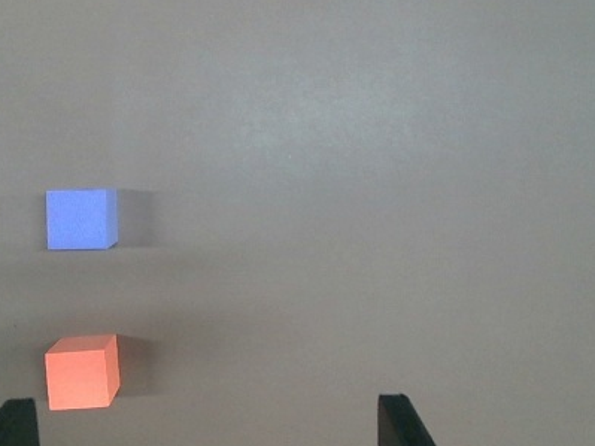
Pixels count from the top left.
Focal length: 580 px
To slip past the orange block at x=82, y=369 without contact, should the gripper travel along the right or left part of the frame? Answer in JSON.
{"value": "right"}
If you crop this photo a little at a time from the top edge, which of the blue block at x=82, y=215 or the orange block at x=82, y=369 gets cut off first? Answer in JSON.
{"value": "the blue block"}
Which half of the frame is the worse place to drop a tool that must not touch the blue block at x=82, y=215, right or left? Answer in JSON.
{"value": "left"}
